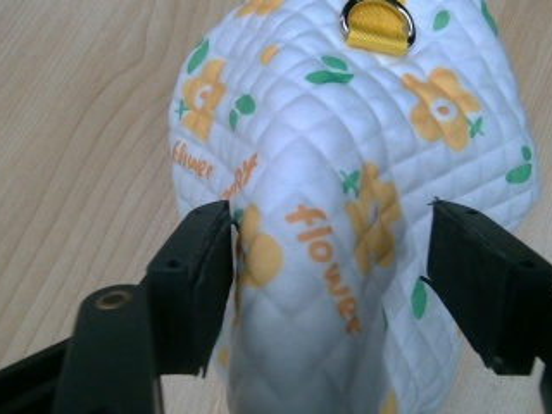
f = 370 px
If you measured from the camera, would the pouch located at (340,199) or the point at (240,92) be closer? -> The pouch located at (340,199)
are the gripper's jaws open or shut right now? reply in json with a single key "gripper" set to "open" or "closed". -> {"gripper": "open"}
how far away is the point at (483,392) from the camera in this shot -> 15.8cm
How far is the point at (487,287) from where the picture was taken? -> 7.3cm
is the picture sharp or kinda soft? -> it's a bit soft and grainy, though the main shapes are still easy to make out.
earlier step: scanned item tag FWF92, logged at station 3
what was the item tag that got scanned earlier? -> the tag scanned earlier was FWF92.
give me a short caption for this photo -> gripper over a quilted floral fabric item
